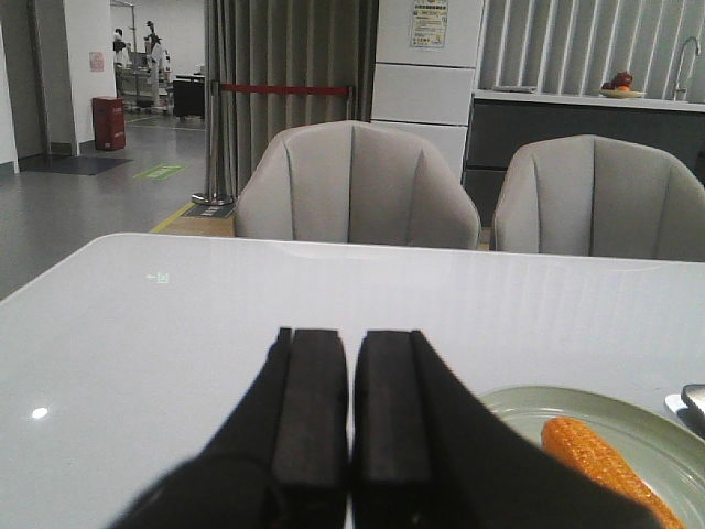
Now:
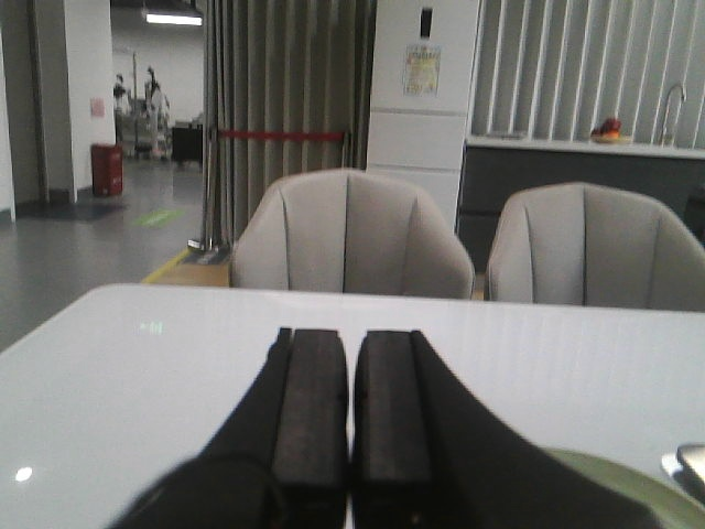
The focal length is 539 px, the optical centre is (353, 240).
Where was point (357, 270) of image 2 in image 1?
[362, 221]
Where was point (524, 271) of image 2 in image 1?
[530, 224]
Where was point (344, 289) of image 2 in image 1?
[349, 239]
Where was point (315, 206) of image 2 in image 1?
[320, 157]
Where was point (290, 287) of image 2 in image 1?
[295, 237]
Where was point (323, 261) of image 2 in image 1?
[327, 213]
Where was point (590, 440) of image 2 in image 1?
[594, 381]
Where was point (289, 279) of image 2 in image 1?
[293, 229]
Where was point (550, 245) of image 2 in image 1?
[557, 197]
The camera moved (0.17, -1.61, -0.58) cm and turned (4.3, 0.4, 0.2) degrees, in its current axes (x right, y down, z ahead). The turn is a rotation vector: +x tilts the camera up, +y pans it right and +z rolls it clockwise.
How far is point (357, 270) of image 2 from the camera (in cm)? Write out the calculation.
In image 1: (362, 221)
Lens distortion: small
Without the rotation = (362, 221) rotated by (-4.3, -0.4, -0.2) degrees = (358, 261)
Disparity in y = 261 − 270 = -9 px, too small to triangulate
Depth by eye ≈ 123.9 cm
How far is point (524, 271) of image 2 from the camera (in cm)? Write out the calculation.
In image 1: (530, 224)
Lens distortion: small
Without the rotation = (530, 224) rotated by (-4.3, -0.4, -0.2) degrees = (526, 264)
Disparity in y = 264 − 271 = -7 px, too small to triangulate
Depth by eye ≈ 120.2 cm
